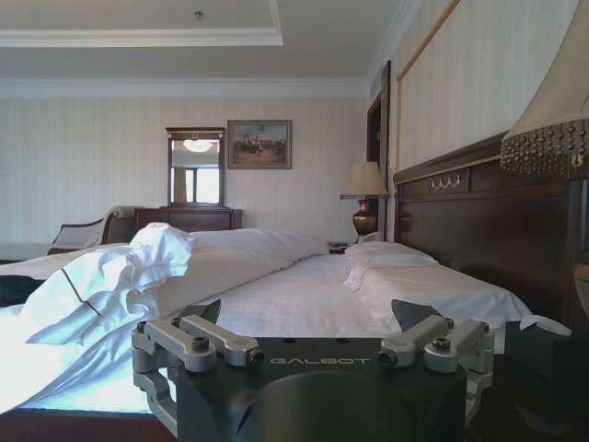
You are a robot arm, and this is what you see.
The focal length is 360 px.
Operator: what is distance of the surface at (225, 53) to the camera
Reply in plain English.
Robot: From the lens, the surface at (225, 53) is about 3.639m away.
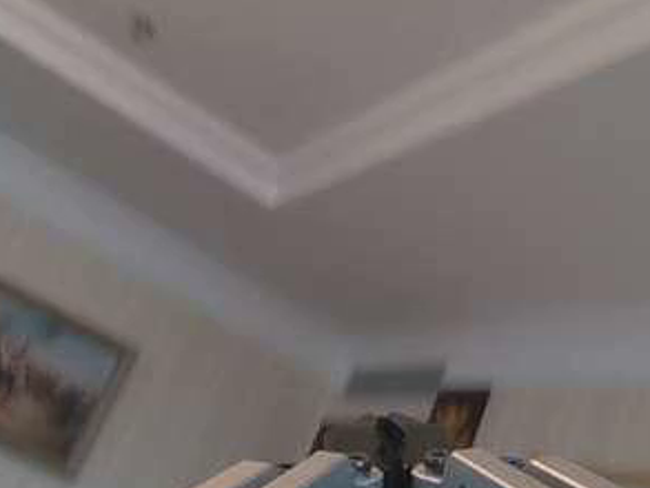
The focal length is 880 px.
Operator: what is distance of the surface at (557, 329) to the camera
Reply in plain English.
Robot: From the lens, the surface at (557, 329) is about 2.901m away.
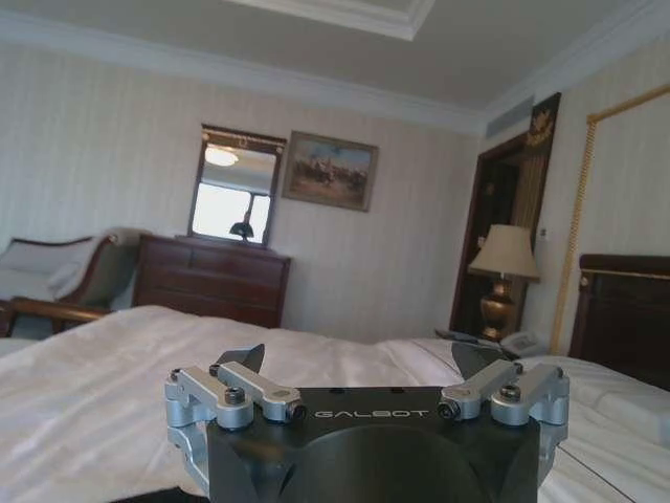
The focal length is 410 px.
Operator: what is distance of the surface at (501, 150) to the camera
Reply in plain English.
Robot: From the lens, the surface at (501, 150) is about 3.309m away.
